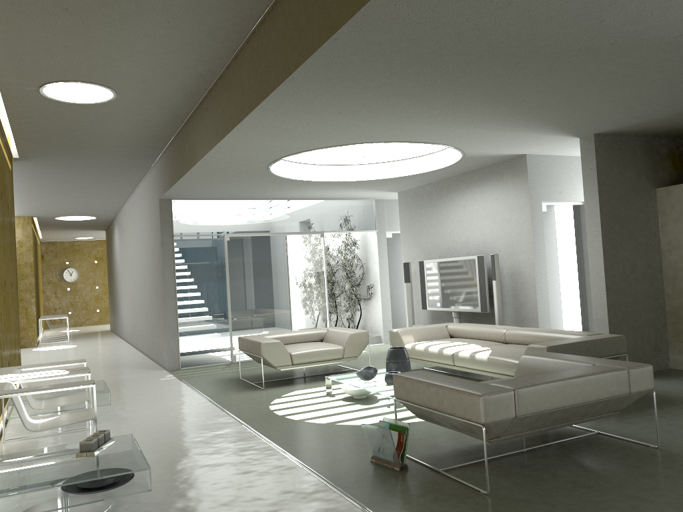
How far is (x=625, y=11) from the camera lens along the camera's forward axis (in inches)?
132

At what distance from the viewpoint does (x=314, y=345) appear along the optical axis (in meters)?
7.65

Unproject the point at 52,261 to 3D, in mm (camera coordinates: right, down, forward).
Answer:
(-10869, 213, 22235)

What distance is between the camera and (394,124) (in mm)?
5569

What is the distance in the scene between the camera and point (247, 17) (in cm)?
446

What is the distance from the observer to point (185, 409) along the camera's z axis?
628 cm

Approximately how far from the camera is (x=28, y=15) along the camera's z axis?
422 centimetres

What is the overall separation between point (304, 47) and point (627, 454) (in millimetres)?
3430

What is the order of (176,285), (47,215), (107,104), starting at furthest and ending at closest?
1. (47,215)
2. (176,285)
3. (107,104)

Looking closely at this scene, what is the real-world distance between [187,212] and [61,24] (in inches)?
208

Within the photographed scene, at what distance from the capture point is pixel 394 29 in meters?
3.39

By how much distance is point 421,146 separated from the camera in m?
7.92

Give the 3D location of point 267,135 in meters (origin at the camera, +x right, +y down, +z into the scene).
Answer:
(-0.71, -1.16, 5.70)

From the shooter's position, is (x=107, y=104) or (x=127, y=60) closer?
(x=127, y=60)

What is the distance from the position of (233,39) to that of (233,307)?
18.4ft

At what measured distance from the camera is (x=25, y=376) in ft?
15.5

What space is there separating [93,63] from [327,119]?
2101 mm

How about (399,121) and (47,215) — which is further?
(47,215)

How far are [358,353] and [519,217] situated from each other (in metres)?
2.72

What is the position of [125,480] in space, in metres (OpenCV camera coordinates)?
(-1.27, 1.32, 3.47)

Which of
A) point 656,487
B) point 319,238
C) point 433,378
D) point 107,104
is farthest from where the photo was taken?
point 319,238

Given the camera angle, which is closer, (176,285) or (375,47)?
(375,47)

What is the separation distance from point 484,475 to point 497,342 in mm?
3352
